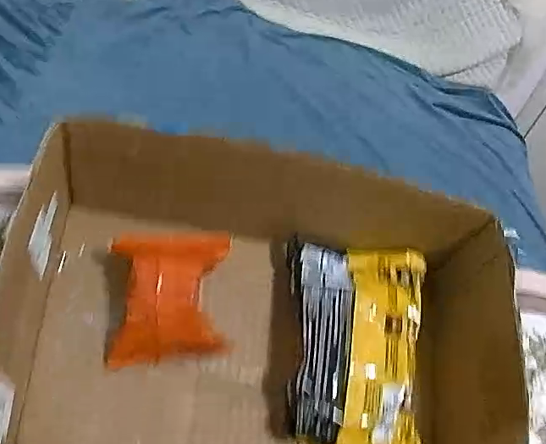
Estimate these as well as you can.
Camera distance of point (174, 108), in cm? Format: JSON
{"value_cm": 89.4}
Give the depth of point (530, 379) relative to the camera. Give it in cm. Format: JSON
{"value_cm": 46.6}
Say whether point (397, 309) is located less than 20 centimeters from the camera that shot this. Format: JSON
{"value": false}
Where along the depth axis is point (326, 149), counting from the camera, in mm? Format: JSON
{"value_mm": 961}
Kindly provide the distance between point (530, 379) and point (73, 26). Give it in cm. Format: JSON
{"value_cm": 98.5}
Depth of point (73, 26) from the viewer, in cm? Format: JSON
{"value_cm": 96.3}
